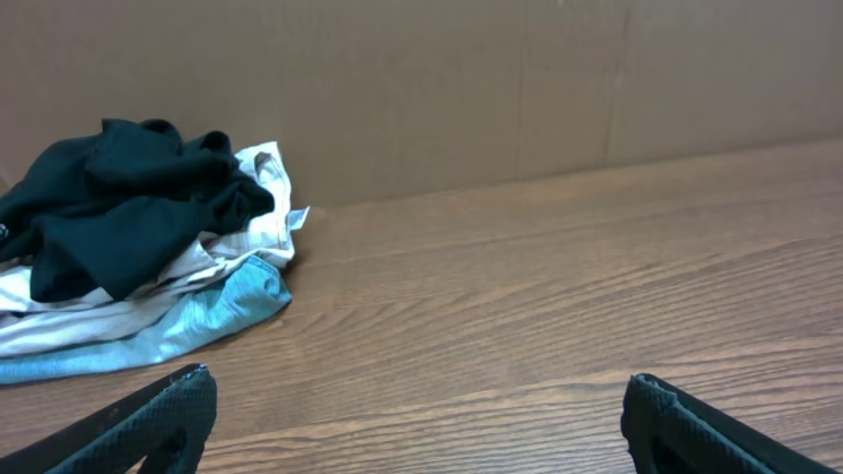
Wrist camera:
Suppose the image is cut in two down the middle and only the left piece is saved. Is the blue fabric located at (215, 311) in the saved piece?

Yes.

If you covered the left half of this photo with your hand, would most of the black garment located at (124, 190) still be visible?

No.

